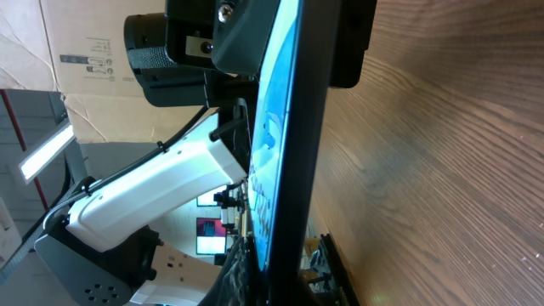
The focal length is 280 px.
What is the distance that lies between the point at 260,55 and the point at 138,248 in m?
0.32

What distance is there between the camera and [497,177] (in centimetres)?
22.9

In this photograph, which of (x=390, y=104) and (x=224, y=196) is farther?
(x=224, y=196)

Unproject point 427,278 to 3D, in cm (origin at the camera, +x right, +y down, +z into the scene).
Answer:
(17.8, 14.2, 30.7)

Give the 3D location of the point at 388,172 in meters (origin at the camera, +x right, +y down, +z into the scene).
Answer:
(0.165, 0.028, 0.383)

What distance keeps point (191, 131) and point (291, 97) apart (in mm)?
247

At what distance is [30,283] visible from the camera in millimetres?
3288

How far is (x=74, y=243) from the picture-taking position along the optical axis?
287 mm

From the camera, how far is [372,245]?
42.3 centimetres

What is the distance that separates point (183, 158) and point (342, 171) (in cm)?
35.4

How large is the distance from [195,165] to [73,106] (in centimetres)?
73.2

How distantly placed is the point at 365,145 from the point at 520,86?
0.799 feet

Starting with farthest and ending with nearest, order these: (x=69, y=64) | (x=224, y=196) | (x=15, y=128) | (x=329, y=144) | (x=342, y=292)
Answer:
(x=15, y=128)
(x=224, y=196)
(x=69, y=64)
(x=329, y=144)
(x=342, y=292)

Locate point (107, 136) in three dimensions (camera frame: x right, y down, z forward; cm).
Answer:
(-49.4, -4.7, 83.5)

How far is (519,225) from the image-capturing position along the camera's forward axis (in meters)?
0.21

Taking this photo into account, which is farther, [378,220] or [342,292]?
[342,292]

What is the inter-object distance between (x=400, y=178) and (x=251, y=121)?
0.23 meters

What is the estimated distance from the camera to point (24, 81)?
0.75m

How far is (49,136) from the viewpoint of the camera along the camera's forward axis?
2988 millimetres

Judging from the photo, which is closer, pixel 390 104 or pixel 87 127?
pixel 390 104

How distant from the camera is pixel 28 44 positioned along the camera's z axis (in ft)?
2.34

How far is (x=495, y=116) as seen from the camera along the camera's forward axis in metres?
0.23

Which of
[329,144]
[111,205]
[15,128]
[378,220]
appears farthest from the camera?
[15,128]
